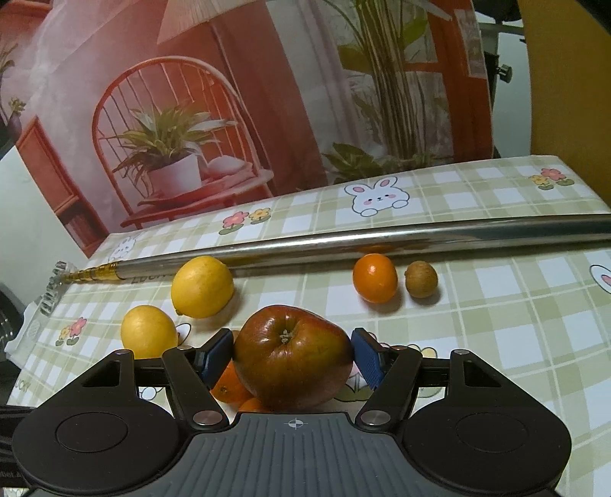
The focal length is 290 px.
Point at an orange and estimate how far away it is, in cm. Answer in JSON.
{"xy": [374, 273], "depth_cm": 20.9}
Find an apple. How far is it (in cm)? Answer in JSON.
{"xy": [293, 358], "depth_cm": 11.9}
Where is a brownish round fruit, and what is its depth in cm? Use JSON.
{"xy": [421, 275], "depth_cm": 19.8}
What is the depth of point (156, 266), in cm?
34.5
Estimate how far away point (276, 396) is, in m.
0.12
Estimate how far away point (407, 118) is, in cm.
47.7
